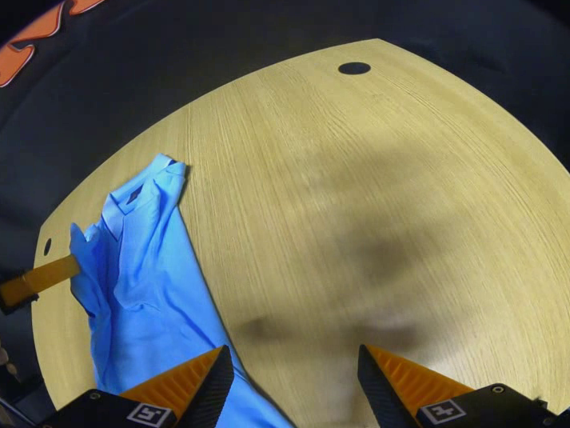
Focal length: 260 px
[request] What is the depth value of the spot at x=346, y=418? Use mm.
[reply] 134 mm
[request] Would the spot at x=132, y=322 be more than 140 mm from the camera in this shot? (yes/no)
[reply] Yes
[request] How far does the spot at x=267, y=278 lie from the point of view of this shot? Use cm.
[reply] 22.0 cm
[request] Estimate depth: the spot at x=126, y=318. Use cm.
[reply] 25.0 cm
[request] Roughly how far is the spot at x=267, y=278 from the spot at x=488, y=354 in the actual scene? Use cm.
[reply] 20.6 cm
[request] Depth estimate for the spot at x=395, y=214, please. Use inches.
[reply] 8.2 in
